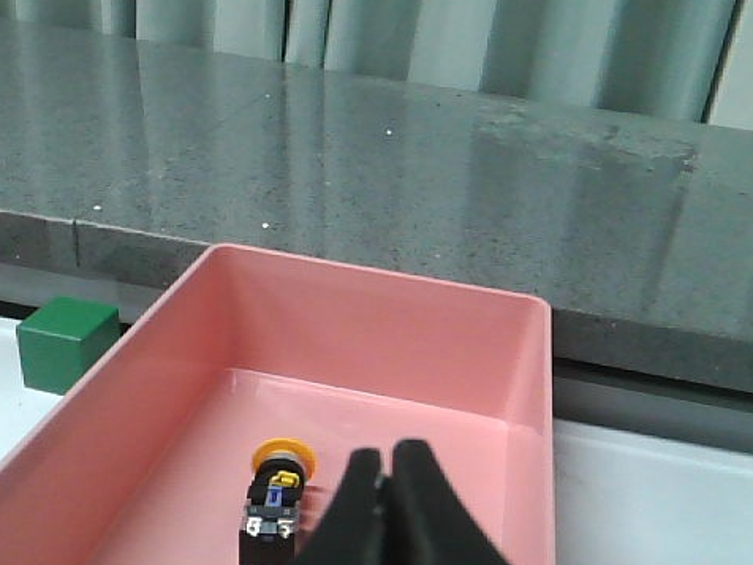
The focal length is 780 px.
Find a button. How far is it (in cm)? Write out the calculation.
Pixel: (272, 499)
Edge pixels: (246, 504), (300, 515)
Apparent size = √((300 - 246)² + (515 - 504)²) = 55 px
Actual size ≈ 3.0 cm
Depth = focal length · actual size / apparent size = 780 · 3.0 / 55 = 42.5 cm
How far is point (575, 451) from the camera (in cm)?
55.2
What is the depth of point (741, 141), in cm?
103.6
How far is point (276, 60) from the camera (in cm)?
115.4
